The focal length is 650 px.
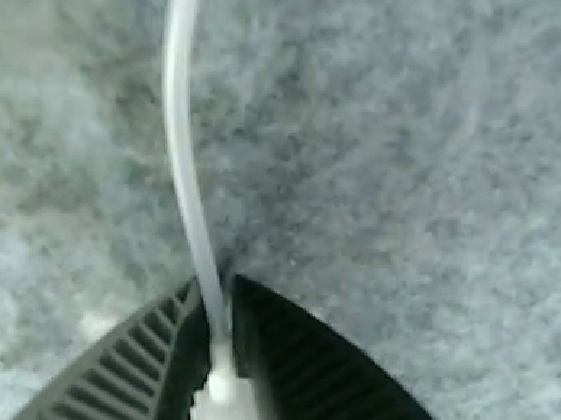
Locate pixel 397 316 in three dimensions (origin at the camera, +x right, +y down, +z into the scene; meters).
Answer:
(0.022, 0.020, 0.125)

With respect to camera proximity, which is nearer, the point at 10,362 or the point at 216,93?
the point at 216,93

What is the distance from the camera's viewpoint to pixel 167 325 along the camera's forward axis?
11.1 centimetres

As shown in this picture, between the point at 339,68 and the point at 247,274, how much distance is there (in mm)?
40

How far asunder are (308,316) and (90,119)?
0.047m

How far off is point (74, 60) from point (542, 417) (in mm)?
121

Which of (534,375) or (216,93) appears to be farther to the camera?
(534,375)

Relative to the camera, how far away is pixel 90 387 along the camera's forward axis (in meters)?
0.098

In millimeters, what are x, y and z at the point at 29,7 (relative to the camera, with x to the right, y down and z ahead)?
(-34, -27, 88)

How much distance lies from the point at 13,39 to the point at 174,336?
0.052 m

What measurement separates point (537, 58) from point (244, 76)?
0.142 ft

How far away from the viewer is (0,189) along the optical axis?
0.104 meters

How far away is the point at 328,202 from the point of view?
0.356ft

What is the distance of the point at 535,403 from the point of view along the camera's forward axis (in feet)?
0.463

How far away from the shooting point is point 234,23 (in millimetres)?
91

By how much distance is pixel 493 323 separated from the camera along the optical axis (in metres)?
0.127

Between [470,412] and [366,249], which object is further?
[470,412]

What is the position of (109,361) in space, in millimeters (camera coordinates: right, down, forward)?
(-27, 24, 103)

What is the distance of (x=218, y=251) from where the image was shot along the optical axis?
11.3 centimetres

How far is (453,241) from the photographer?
0.115 m

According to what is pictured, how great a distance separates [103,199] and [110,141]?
1.1 centimetres
